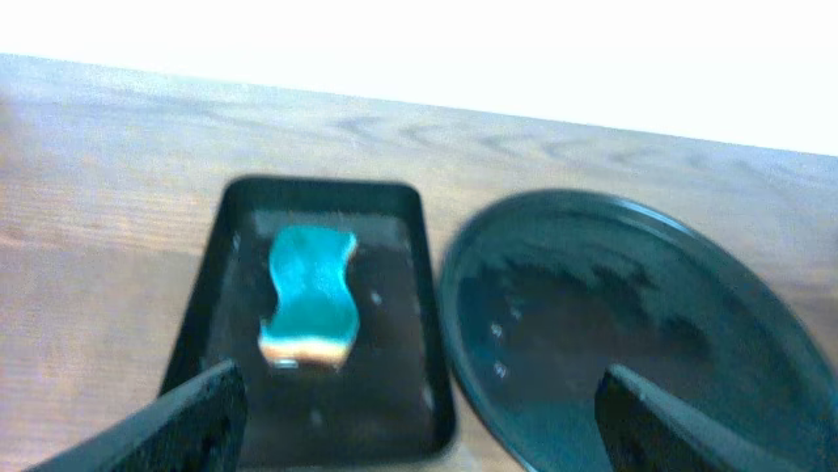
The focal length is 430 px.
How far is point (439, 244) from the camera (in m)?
0.439
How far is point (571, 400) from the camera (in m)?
0.336
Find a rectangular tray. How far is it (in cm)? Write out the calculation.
Location: (364, 413)
Endpoints: (183, 321), (437, 321)
Span in pixels = 437 - 183 = 254 px
Actual span: about 19.3 cm
Distance from the camera = focal length * actual span / span in pixels = 430 * 19.3 / 254 = 32.7 cm
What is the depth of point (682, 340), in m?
0.396
